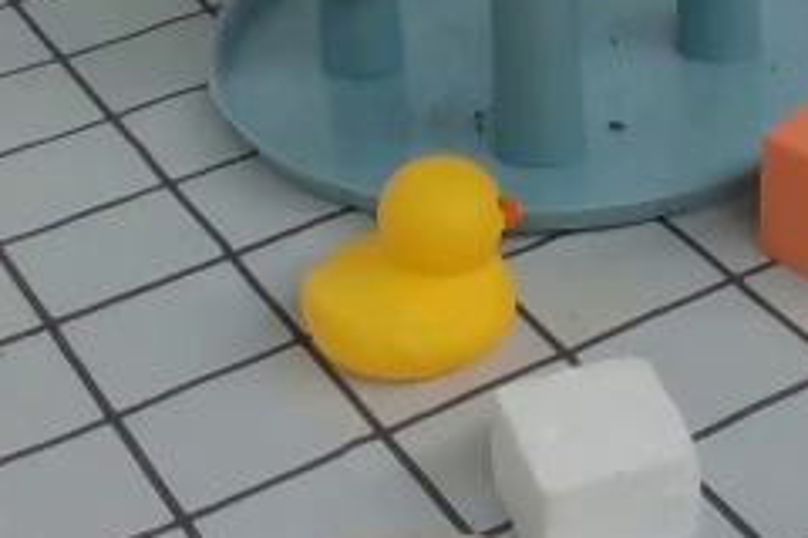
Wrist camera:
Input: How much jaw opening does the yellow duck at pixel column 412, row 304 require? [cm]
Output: 5.4
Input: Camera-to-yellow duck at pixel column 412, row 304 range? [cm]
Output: 47.5
